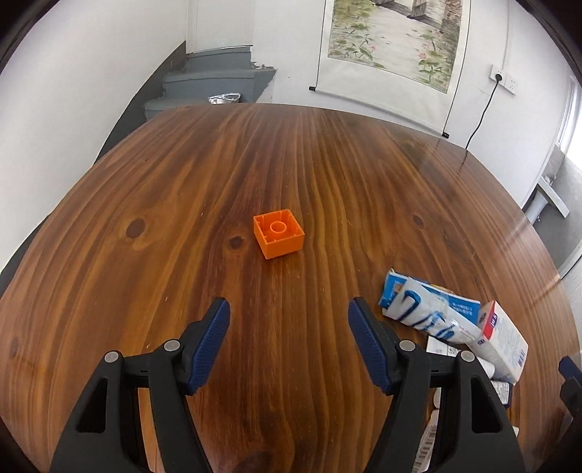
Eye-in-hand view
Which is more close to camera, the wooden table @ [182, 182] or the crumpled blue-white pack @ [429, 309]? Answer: crumpled blue-white pack
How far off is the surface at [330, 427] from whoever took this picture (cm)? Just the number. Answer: 10.1
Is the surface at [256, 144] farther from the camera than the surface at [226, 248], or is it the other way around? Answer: surface at [256, 144]
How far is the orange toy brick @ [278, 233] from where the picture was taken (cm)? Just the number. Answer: 17.3
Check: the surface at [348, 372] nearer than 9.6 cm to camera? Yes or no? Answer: no
